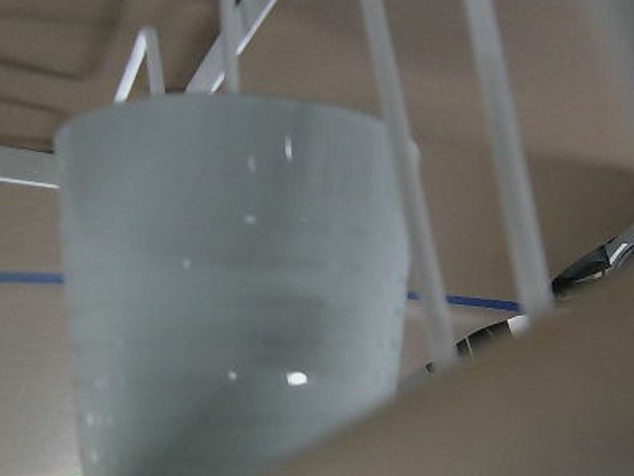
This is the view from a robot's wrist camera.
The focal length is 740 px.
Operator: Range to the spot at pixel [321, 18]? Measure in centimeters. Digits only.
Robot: 26.0
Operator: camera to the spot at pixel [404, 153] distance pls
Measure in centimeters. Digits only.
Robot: 16.2
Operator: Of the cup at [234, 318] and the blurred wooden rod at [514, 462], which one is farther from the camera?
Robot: cup
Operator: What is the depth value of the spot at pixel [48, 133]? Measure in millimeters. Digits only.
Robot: 291
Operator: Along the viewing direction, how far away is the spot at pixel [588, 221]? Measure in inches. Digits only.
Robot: 17.4
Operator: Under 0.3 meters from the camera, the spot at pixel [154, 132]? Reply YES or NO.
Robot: YES
